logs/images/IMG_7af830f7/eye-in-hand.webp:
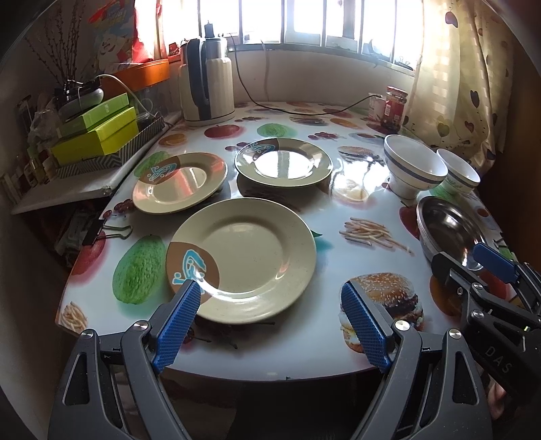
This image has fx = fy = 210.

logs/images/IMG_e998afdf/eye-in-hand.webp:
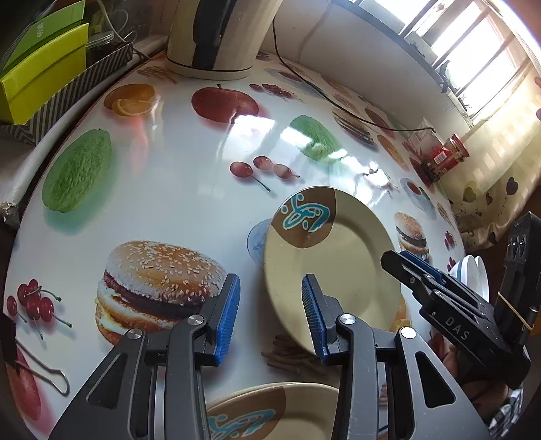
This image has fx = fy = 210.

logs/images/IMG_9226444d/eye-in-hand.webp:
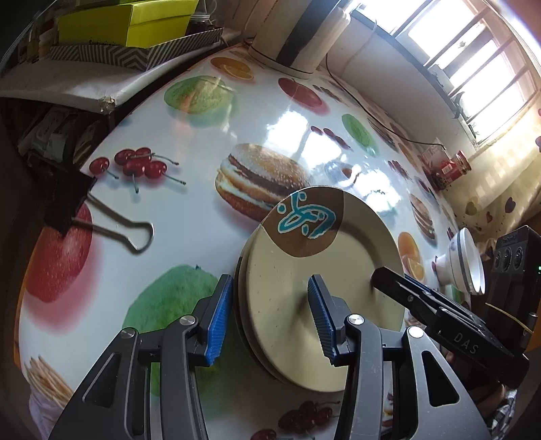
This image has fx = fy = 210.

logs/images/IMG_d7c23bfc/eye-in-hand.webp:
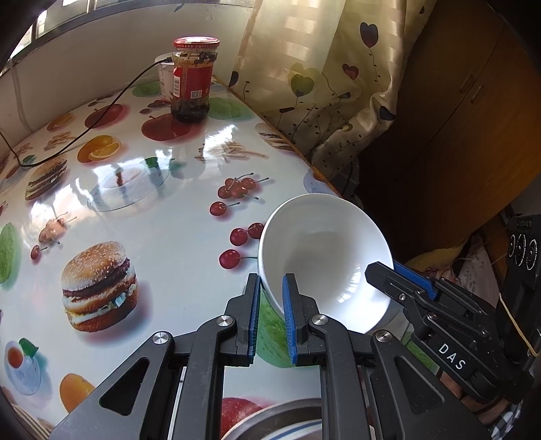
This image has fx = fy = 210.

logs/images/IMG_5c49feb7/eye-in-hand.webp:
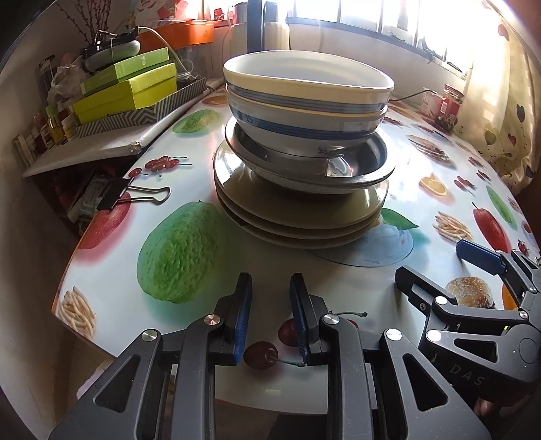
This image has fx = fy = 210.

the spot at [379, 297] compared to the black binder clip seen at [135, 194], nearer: spot at [379, 297]
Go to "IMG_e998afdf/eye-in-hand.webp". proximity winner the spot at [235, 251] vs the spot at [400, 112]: spot at [235, 251]
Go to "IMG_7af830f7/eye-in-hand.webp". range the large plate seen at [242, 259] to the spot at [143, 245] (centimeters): 12.6
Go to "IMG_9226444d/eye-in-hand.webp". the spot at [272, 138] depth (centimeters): 20.6
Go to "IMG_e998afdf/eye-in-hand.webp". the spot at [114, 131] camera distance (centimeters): 14.4
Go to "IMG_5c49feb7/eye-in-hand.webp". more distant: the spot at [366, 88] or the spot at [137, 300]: spot at [137, 300]
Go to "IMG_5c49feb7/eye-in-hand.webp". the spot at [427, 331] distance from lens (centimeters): 6.0
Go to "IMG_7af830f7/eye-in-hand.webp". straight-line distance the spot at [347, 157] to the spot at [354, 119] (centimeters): 28.8
